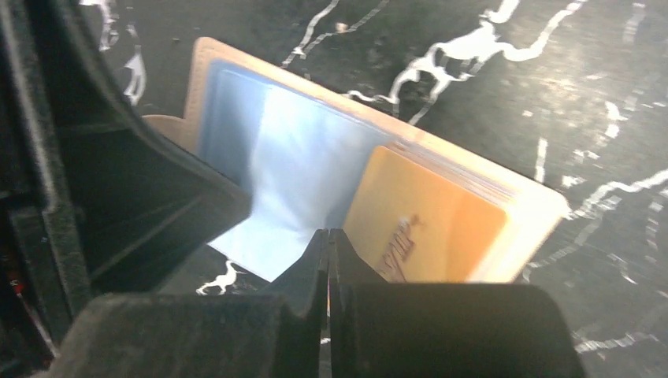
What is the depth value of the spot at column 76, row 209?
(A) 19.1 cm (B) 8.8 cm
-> B
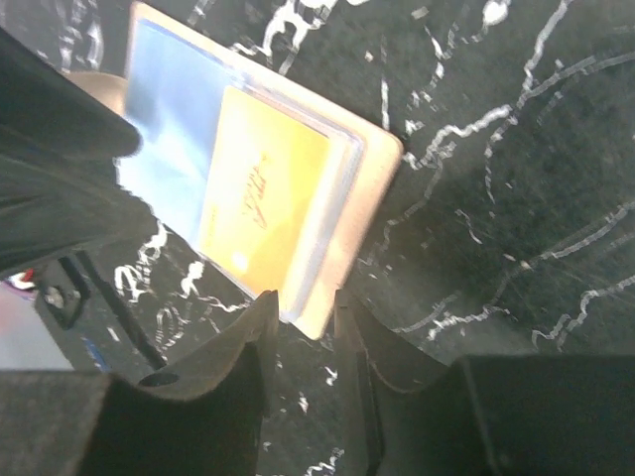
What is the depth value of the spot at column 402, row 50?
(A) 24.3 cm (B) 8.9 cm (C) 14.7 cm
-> C
